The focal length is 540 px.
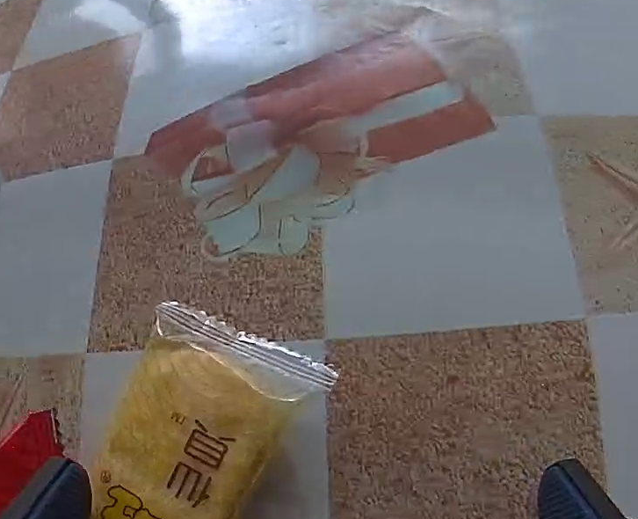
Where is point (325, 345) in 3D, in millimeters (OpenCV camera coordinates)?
(2, 21, 129)

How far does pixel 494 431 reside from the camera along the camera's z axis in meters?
0.115

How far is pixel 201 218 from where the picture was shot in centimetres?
14.9

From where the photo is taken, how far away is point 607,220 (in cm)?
13.1

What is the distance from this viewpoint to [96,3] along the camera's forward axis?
0.205 m

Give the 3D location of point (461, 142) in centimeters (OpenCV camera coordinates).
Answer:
(4.0, -3.3, 14.7)

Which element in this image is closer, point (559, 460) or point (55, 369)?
point (559, 460)

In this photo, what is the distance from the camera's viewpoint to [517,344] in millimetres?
122

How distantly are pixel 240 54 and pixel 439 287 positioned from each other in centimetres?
10.4

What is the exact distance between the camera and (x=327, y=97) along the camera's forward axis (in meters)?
0.160

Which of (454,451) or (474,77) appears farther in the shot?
(474,77)

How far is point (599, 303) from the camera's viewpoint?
0.123 m

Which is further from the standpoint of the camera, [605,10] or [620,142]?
[605,10]

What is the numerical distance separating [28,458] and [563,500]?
12.2cm

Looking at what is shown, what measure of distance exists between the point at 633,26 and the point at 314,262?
14.4 cm

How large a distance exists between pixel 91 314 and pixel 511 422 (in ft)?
0.372

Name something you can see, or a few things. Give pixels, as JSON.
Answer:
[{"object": "yellow clear-wrapped cake", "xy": [177, 497]}]

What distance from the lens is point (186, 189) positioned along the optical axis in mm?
154
